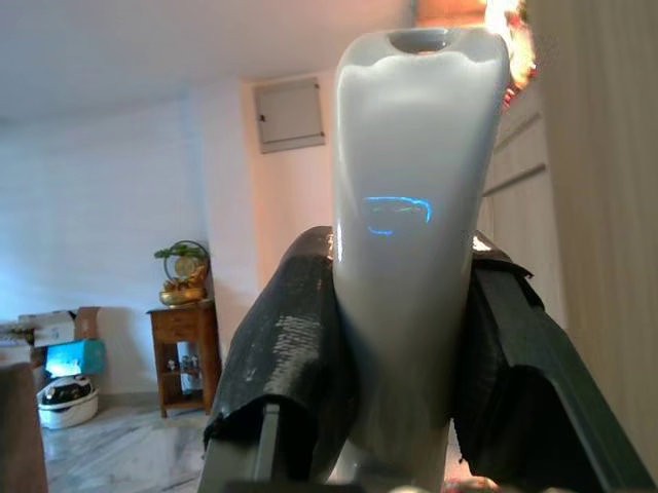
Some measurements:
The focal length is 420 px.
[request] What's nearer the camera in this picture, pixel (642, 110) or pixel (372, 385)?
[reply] Pixel (372, 385).
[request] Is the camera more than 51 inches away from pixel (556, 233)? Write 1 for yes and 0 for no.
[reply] 0
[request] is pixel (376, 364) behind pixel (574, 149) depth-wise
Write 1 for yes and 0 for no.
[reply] 0
